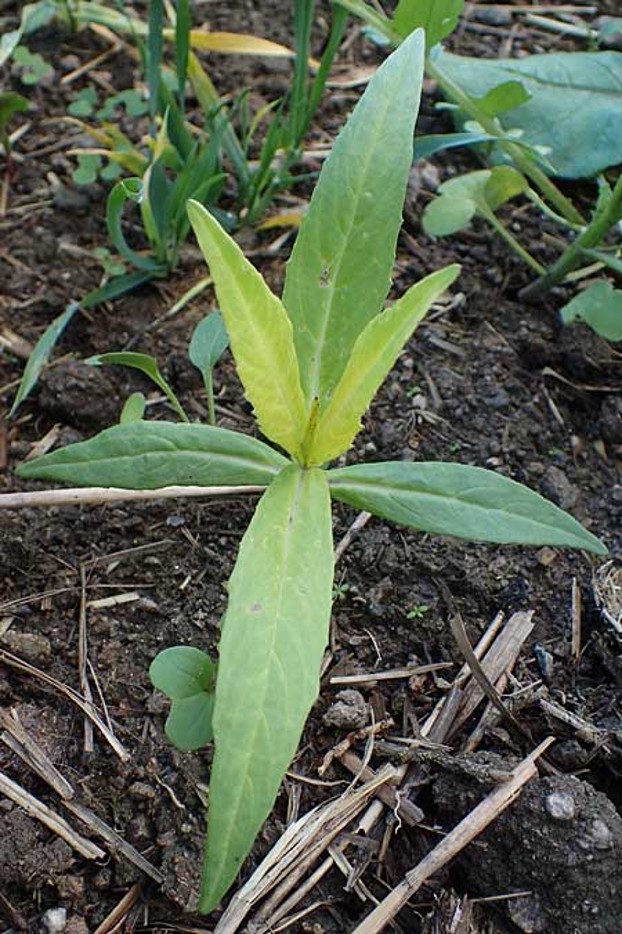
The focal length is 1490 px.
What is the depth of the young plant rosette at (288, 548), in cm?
26.6
